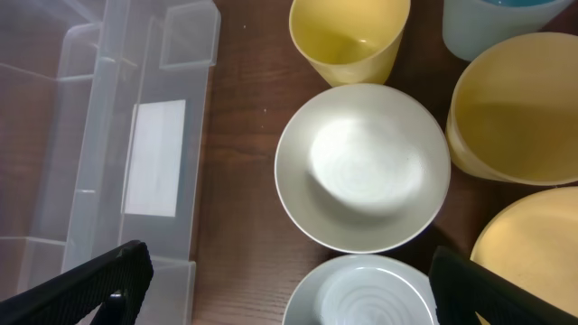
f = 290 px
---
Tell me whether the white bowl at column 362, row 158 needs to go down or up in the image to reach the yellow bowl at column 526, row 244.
down
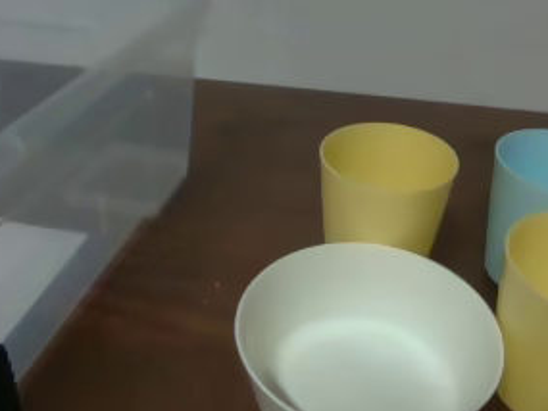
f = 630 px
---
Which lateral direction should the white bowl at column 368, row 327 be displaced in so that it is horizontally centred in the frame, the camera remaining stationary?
left
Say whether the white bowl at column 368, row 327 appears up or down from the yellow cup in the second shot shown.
down
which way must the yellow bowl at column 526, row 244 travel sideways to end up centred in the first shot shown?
left
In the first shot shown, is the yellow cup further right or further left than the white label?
right
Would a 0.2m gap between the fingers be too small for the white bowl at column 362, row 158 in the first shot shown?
no
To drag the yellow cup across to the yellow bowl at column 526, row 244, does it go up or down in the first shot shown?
down
